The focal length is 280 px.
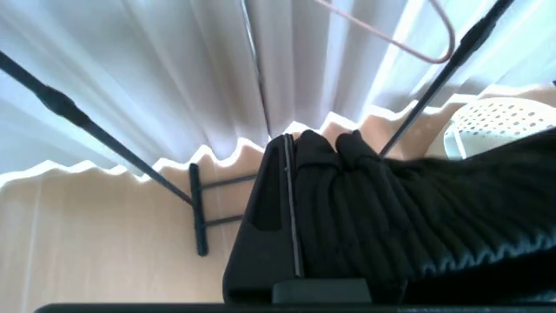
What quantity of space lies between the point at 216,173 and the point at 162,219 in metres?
0.30

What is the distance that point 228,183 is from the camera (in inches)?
50.07

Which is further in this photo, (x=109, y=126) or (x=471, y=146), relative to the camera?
(x=471, y=146)

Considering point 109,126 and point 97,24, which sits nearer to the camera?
point 97,24

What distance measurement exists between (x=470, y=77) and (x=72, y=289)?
1820 millimetres

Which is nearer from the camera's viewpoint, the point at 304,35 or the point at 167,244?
the point at 304,35

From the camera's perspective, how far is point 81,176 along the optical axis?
1317 millimetres

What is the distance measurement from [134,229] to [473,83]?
1.58m

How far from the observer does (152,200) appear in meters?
1.26

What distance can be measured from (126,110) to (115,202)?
0.55 meters

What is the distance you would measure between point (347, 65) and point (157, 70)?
0.62 meters

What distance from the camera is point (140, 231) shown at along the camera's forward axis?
121.1 cm

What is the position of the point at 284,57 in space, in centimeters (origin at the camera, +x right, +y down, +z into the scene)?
(2.9, -29.3, 85.5)

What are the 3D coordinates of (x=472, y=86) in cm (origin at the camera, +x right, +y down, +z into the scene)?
(86.3, -30.2, 123.5)

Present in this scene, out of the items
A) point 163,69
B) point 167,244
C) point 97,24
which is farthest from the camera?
point 167,244

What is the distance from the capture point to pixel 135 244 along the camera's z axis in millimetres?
1189

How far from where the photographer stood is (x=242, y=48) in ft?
2.44

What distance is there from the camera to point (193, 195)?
1.24m

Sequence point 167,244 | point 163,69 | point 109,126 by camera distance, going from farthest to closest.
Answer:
point 167,244
point 109,126
point 163,69

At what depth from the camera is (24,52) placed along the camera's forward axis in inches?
26.11

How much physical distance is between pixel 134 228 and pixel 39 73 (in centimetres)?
72.1

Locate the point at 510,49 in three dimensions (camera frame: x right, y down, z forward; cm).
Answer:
(85.9, -38.7, 102.9)

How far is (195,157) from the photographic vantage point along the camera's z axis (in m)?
1.32
